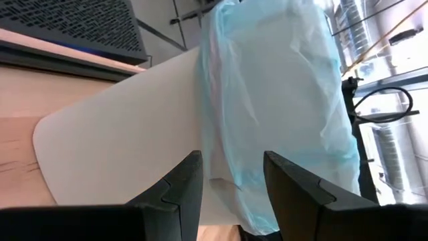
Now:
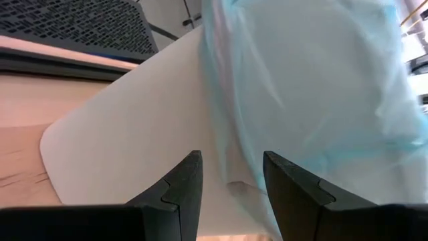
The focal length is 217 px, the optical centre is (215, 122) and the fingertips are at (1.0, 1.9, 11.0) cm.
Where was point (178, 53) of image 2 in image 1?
[176, 68]
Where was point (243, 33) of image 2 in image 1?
[232, 63]
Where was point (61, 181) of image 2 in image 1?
[52, 172]
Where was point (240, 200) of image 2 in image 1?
[219, 194]
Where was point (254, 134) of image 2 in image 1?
[235, 141]
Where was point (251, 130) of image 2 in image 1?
[233, 138]
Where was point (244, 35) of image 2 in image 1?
[232, 64]
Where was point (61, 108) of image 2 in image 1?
[53, 102]
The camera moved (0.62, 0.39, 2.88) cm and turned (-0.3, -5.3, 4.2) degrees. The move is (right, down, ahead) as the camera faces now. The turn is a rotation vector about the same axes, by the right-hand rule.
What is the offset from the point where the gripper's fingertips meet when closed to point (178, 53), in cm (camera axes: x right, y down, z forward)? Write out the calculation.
Match in image 1: (176, 68)
Lens distortion: small
With the camera's turn undone = (176, 68) rotated by (0.3, 5.3, -4.2) degrees = (193, 70)
Parallax in y = 70 - 53 = 17 px
Pixels from centre = 70 - 122 = -52 px
Depth = (focal length * move down - pixels from centre * move ahead) / parallax = (217 * 0.39 - (-52) * 2.88) / 17 = (84.63 - (-149.76)) / 17 = 234.39 / 17 = 13.8 cm
Right of the camera = (x - centre x) * depth / focal length = (178 - 215) * 13.8 / 217 = -2.4 cm
Down from the camera = (y - centre y) * depth / focal length = (53 - 122) * 13.8 / 217 = -4.4 cm
From the fingertips = (right, down, depth) - fingertips = (-2.4, -4.4, 13.8) - (1.0, 1.9, 11.0) = (-3.4, -6.3, 2.8) cm
If I closed now, would that point be between the fingertips? no
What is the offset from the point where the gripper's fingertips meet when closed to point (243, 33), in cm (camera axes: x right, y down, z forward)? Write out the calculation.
Match in image 1: (232, 63)
Lens distortion: small
With the camera's turn undone = (232, 63) rotated by (0.3, 5.3, -4.2) degrees = (248, 59)
Parallax in y = 59 - 33 = 26 px
Pixels from centre = 59 - 122 = -63 px
Depth = (focal length * move down - pixels from centre * move ahead) / parallax = (217 * 0.39 - (-63) * 2.88) / 26 = (84.63 - (-181.44)) / 26 = 266.07 / 26 = 10.2 cm
Right of the camera = (x - centre x) * depth / focal length = (243 - 215) * 10.2 / 217 = 1.3 cm
Down from the camera = (y - centre y) * depth / focal length = (33 - 122) * 10.2 / 217 = -4.2 cm
From the fingertips = (right, down, depth) - fingertips = (1.3, -4.2, 10.2) - (1.0, 1.9, 11.0) = (0.3, -6.1, -0.8) cm
If I closed now, would that point be between the fingertips? no
